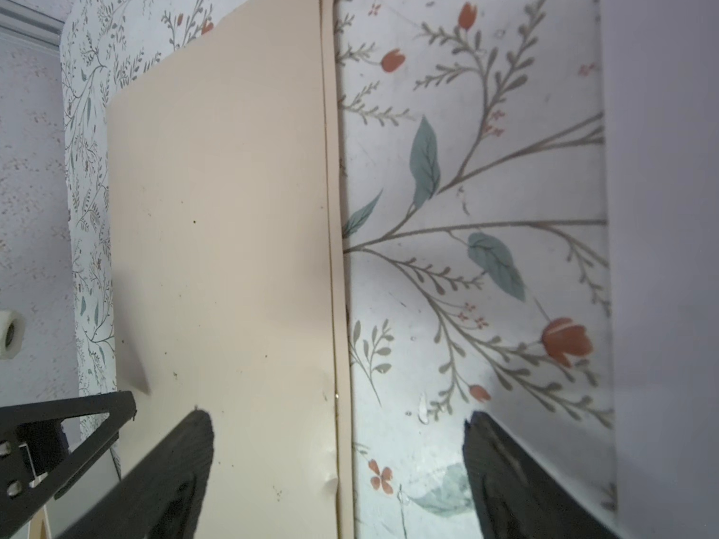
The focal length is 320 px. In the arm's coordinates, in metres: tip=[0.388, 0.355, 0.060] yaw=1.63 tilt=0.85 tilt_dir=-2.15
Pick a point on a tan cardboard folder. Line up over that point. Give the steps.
Tan cardboard folder: at (229, 290)
Spot straight below the gripper: (400, 388)
Error right in the image ~ -0.107 m
Error up in the image ~ 0.027 m
Image right, in the arm's axes = (cos(yaw), sin(yaw)) = (cos(1.63), sin(1.63)) = (-0.059, 0.998)
Image up, in the arm's axes = (-sin(yaw), cos(yaw)) = (-0.998, -0.059)
Move = error right * image right + error up * image up = -0.107 * (-0.059, 0.998) + 0.027 * (-0.998, -0.059) = (-0.021, -0.108) m
New position = tip + move = (0.388, 0.355) + (-0.021, -0.108) = (0.367, 0.247) m
Length of the move = sqrt((-0.021)**2 + (-0.108)**2) = 0.110 m
Lined up to begin with (within 0.02 m)? 0.110 >= 0.02, so no
